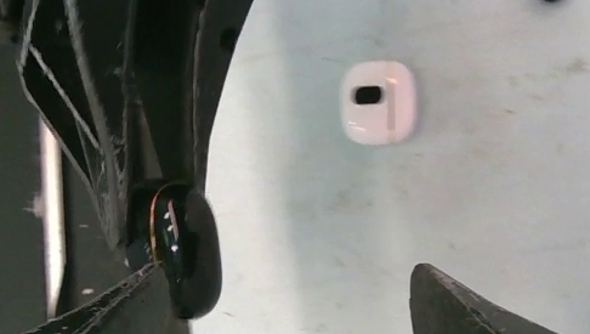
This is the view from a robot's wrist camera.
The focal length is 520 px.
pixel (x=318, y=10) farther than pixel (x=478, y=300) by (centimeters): 26
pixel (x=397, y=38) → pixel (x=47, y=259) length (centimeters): 28
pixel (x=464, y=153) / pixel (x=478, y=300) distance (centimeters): 23
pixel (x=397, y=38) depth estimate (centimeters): 36
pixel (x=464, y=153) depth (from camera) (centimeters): 33
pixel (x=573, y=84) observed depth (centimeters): 33
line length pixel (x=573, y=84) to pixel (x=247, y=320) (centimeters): 25
